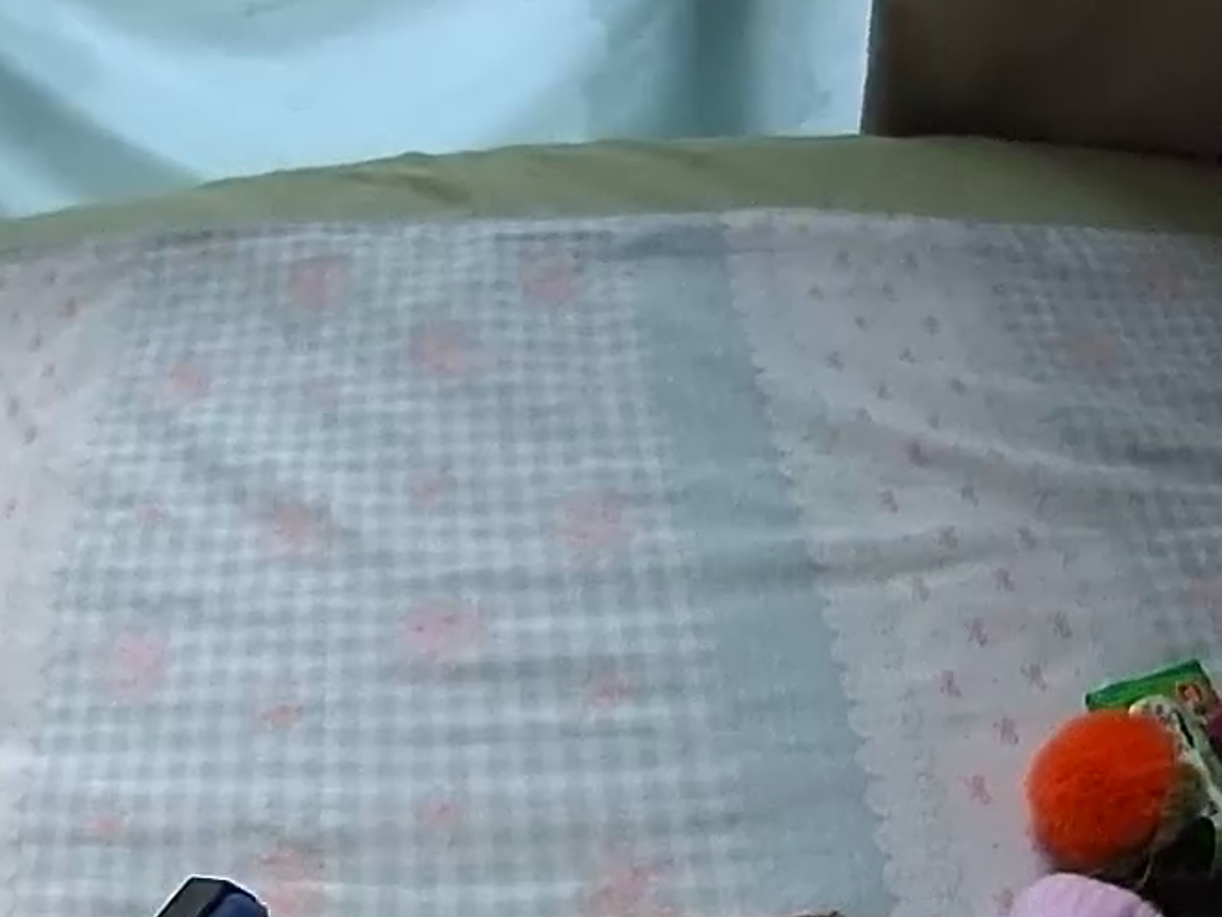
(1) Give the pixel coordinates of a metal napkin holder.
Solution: Not visible.
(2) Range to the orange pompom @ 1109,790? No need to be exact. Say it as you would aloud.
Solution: Nineteen inches.
